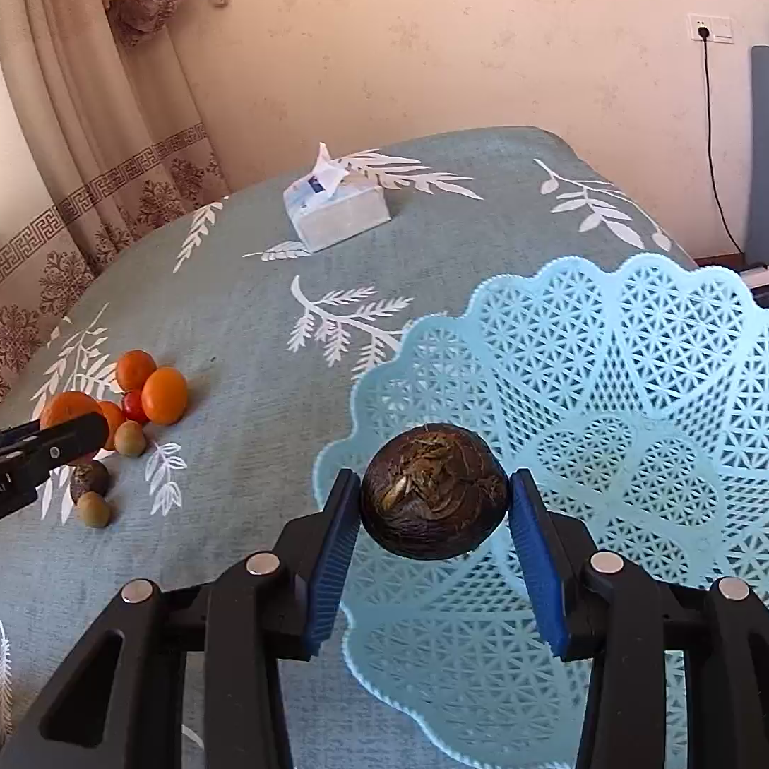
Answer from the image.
### Trimming the picture from its left side, which would disappear sooner: the dark fruit located at column 433, row 489 or the orange located at column 167, row 390? Answer in JSON.
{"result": "the orange"}

### Advising a photographer using on-camera flash on two matching objects: which risks being overexposed, the dark fruit located at column 433, row 489 or the orange located at column 167, row 390? Answer in JSON.
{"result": "the dark fruit"}

### Were the two exactly the same model, which would appear tinier in this gripper's view, the orange located at column 167, row 390 or the dark fruit located at column 433, row 489? Answer in JSON.
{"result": "the orange"}

### Would a block dropped immediately to the image-left of the orange located at column 167, row 390 crowd the space between the orange located at column 167, row 390 and the dark fruit located at column 433, row 489? Answer in JSON.
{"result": "no"}

